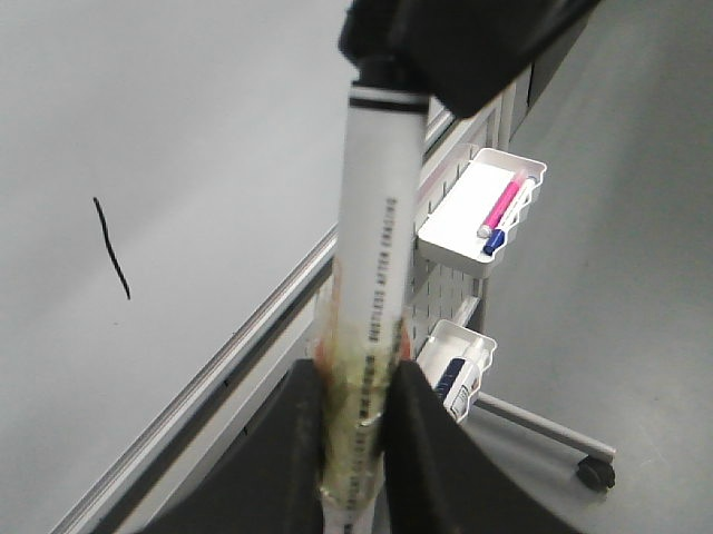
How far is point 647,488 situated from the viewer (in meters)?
1.096

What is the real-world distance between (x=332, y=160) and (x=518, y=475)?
986 mm

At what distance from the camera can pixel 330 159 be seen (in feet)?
1.254

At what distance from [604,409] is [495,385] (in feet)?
0.774

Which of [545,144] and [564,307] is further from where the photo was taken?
[545,144]

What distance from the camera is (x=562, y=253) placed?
5.217 feet

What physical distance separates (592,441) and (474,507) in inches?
47.03

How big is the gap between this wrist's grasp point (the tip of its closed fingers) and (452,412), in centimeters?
60.1

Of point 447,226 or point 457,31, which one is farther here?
point 447,226

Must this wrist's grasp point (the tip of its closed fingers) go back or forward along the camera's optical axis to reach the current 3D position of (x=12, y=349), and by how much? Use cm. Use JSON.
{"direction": "forward", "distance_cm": 9.6}

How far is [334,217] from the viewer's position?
41.5cm

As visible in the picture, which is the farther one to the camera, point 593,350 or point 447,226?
point 593,350

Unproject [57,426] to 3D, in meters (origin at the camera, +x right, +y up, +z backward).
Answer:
(-0.130, -0.079, -0.241)

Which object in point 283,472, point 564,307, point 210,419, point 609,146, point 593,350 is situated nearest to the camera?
point 283,472

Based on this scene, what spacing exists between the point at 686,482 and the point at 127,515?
3.788ft

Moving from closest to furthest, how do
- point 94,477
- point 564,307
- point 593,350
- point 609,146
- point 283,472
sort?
point 283,472
point 94,477
point 593,350
point 564,307
point 609,146

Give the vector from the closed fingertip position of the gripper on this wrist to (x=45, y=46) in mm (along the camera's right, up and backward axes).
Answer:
(-107, 101, -74)

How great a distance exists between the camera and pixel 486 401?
47.39 inches

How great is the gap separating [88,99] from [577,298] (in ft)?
4.725

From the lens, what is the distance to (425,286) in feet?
2.250

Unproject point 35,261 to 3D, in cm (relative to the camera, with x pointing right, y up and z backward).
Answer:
(-12.2, -0.6, -21.0)

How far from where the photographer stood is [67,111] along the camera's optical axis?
20.4 centimetres

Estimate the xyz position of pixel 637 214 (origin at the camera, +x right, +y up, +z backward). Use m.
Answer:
(0.855, 0.094, -1.689)

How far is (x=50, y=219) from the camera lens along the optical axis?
0.691ft

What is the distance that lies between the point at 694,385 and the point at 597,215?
60.6 centimetres

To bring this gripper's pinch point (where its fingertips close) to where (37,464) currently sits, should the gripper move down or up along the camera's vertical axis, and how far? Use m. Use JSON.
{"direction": "down", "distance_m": 0.061}

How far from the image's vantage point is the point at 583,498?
109.3cm
